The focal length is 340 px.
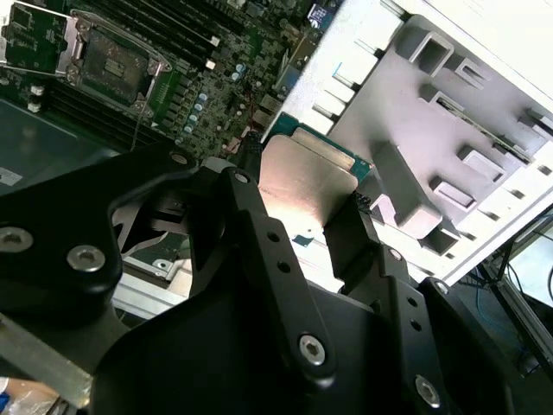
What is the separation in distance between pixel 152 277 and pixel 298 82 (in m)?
0.204

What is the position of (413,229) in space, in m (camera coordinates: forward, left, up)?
(0.289, -0.117, -0.020)

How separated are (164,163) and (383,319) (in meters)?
0.074

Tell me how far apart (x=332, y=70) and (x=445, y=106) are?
8.09 inches

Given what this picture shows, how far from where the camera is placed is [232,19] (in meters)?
0.320

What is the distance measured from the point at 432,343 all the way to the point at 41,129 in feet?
1.373

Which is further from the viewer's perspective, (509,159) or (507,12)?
(509,159)

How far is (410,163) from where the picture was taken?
40.8cm

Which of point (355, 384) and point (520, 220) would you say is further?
point (520, 220)

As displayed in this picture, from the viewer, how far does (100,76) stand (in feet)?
1.151

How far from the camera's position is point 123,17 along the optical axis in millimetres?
322

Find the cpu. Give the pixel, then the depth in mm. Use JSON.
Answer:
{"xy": [307, 186], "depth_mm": 147}

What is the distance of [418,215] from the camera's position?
11.04 inches

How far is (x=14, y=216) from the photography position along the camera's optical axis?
0.064 m

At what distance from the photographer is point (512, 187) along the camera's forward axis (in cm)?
42.6

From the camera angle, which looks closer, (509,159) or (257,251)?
(257,251)

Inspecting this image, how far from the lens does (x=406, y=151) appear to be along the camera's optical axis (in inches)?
15.71

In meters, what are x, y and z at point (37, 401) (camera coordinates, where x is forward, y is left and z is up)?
(0.926, 0.648, -0.534)
